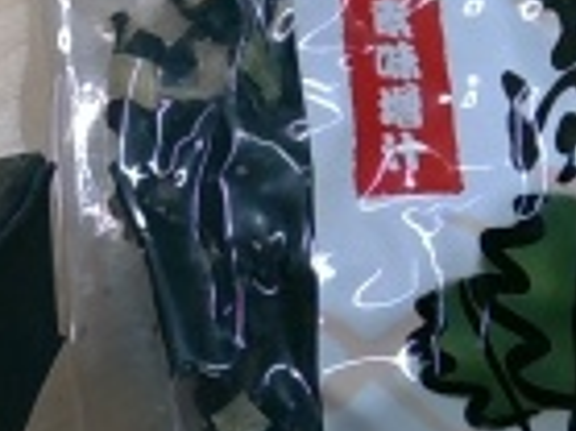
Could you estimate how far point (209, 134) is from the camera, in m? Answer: 0.090
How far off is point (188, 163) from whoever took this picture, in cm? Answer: 9.0
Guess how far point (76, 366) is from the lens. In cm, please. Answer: 9.4
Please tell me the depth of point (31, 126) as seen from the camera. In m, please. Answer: 0.122
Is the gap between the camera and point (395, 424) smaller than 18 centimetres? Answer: Yes.
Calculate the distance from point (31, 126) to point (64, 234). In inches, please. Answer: 1.4
